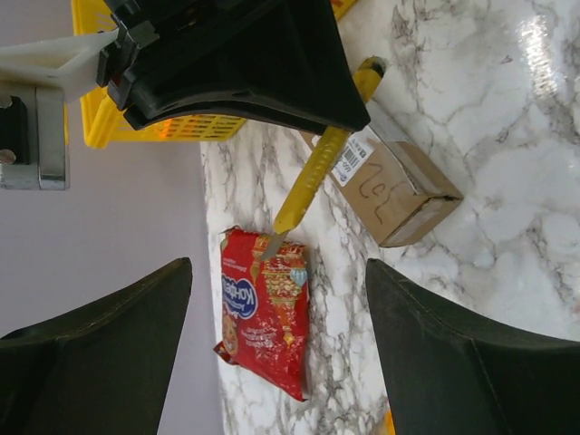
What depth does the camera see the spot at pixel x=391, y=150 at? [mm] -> Around 330 millimeters.
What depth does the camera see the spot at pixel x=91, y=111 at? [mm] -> Around 554 millimeters.
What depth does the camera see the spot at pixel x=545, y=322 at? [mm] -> Around 299 millimeters.
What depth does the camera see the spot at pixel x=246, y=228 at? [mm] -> Around 639 millimeters.
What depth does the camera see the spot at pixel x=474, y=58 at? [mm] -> Around 341 millimeters.
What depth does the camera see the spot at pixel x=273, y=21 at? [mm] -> Around 160 millimeters.
